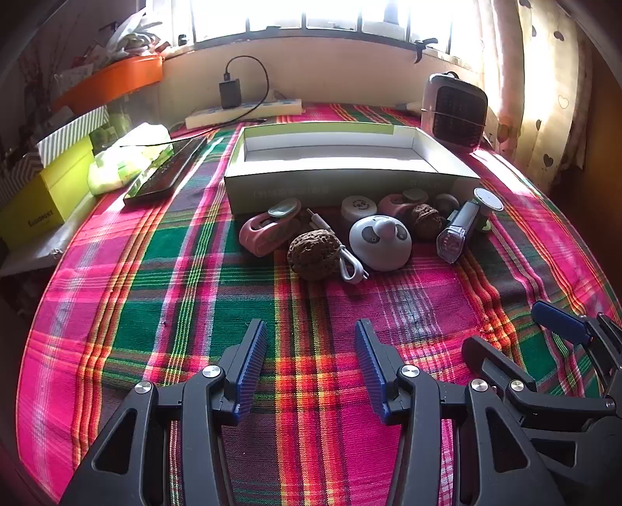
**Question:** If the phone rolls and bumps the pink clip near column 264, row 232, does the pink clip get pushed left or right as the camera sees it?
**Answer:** right

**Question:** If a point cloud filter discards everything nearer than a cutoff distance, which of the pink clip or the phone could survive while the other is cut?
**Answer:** the phone

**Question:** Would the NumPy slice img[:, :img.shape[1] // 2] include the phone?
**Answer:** yes

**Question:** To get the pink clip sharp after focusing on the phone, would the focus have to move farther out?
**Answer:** no

